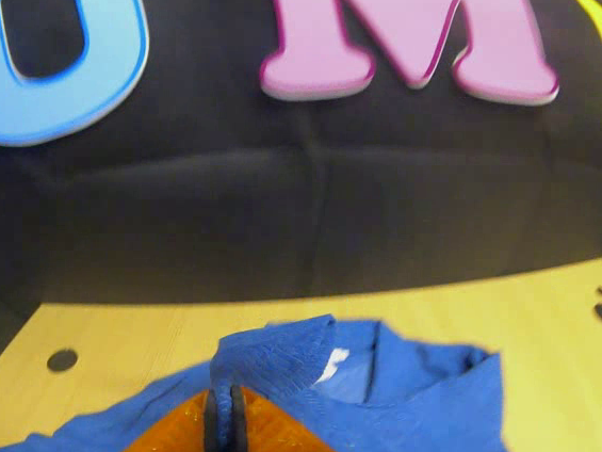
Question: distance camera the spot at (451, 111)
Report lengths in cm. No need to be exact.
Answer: 35cm

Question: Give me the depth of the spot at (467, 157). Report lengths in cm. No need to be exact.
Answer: 39cm

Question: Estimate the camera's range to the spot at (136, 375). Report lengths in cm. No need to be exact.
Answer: 37cm

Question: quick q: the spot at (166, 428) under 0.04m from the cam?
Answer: No

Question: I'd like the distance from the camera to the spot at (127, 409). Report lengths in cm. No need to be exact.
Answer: 31cm

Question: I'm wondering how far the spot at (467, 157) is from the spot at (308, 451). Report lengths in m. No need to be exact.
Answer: 0.40m

